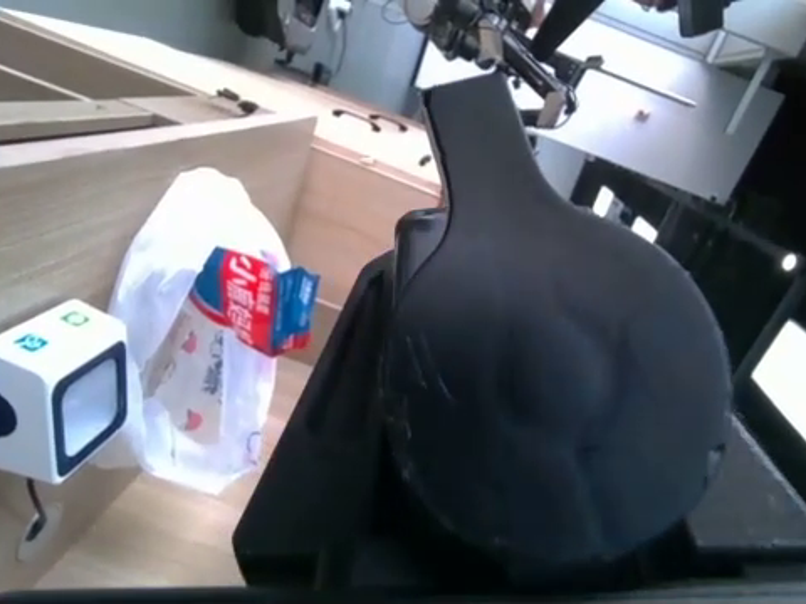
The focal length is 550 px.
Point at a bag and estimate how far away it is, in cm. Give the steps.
Pixel: (200, 376)
Endpoints: (174, 480), (214, 171)
Size in pixels = sqrt((214 - 174)**2 + (480 - 171)**2) = 312 px
Physical size ~ 34.3 cm
Depth = focal length * physical size / size in pixels = 550 * 34.3 / 312 = 60.5 cm
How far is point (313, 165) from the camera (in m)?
0.992
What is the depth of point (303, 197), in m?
1.009
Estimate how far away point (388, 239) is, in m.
1.016
